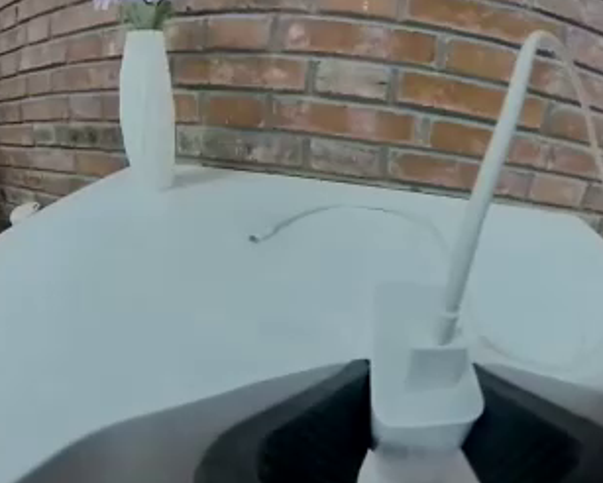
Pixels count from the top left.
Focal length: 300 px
**What's the camera depth reading for the charger seen at (425,383), in mm?**
about 83 mm

**Tell me the distance from the camera to the spot at (570,85). Use mm.**
about 280 mm

**Straight-line distance, the spot at (297,12) to the charger seen at (425,383), in mm?**
about 475 mm

**How far off is the spot at (570,85) from the spot at (497,195), in mm?**
about 215 mm

**Given the spot at (197,368) and the spot at (480,0), return the one farther from the camera.**
the spot at (480,0)

